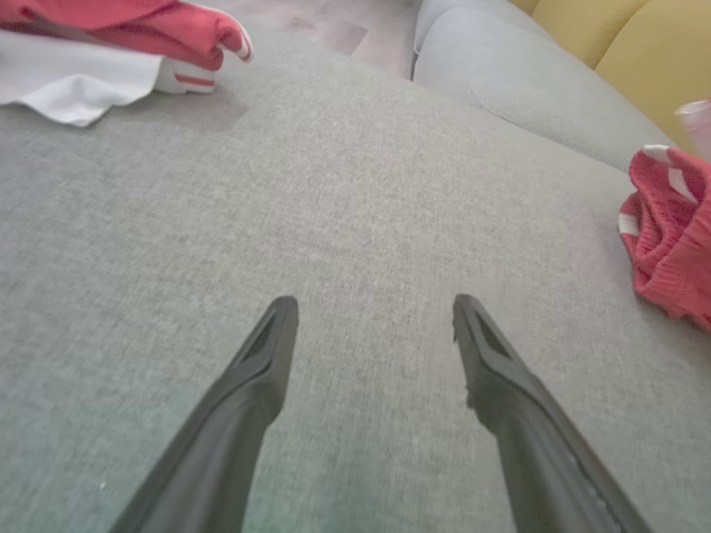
(1) Depth ordering question: point (403,500) in front of point (38,97) relative to the camera? Return a boolean.
Solution: true
(2) Depth ordering question: point (126,163) in front of point (520,48) relative to the camera? Return a boolean.
Solution: true
(3) Depth ordering question: point (212,214) in front of point (647,234) relative to the camera? Return a boolean.
Solution: true
(4) What's the straight distance from point (662,483) over to point (520,48)? (Unit: millimeters) No need to be exact. Don't use digits.
Solution: nine hundred seventy-five millimetres
